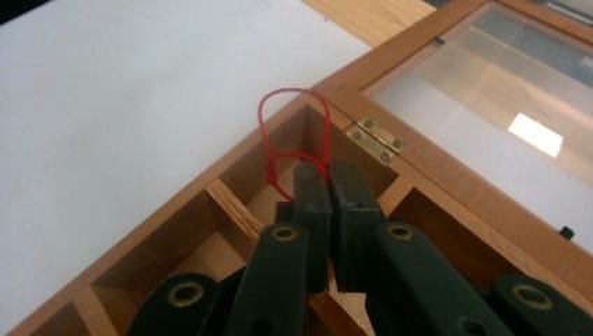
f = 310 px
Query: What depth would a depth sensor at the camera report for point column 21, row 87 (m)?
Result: Around 0.23 m
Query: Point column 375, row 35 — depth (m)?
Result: Around 0.26 m
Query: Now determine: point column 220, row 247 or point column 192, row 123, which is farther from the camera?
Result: Point column 192, row 123
